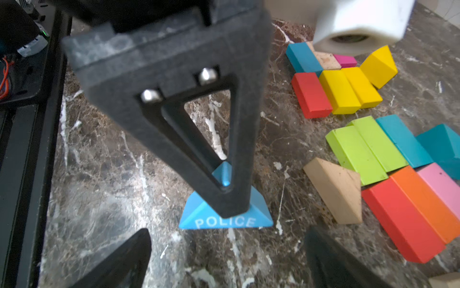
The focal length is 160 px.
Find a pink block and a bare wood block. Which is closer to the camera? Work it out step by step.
Pink block: at (347, 61), depth ≈ 23.9 cm
Bare wood block: at (336, 182), depth ≈ 13.9 cm
Comparison: 13.9 < 23.9
Closer: bare wood block
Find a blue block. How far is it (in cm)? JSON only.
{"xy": [200, 217], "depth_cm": 9.8}
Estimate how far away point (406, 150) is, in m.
0.175
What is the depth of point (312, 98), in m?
0.201
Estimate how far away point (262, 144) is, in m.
0.185
